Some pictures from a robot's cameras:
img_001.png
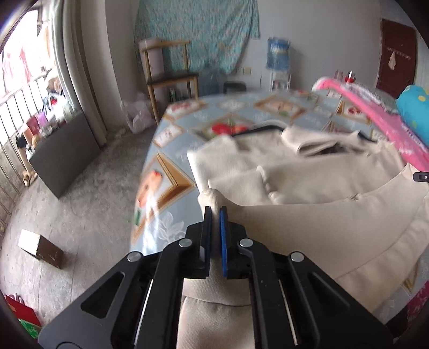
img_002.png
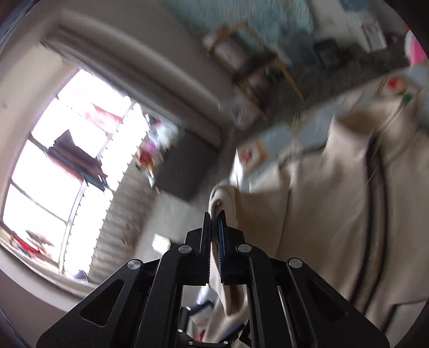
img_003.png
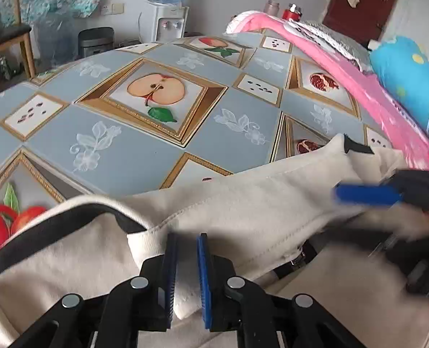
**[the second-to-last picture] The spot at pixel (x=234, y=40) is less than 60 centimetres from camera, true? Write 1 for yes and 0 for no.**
0

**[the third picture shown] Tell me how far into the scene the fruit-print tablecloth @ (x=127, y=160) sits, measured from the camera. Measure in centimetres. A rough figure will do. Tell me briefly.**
The fruit-print tablecloth @ (x=127, y=160) sits 16 centimetres from the camera.

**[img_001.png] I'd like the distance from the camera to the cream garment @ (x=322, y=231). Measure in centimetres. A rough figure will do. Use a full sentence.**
The cream garment @ (x=322, y=231) has a depth from the camera of 14 centimetres.

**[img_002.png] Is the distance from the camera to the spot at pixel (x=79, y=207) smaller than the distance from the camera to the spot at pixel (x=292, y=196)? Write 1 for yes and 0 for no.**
0

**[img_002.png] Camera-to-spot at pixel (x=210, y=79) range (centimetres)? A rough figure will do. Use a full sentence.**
The spot at pixel (x=210, y=79) lies at roughly 134 centimetres from the camera.

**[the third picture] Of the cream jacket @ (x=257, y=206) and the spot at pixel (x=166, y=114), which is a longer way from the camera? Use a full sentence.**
In terms of distance to the camera, between the cream jacket @ (x=257, y=206) and the spot at pixel (x=166, y=114) the larger belongs to the spot at pixel (x=166, y=114).

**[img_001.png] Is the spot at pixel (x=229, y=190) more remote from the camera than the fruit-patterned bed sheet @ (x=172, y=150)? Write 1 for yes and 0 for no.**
0

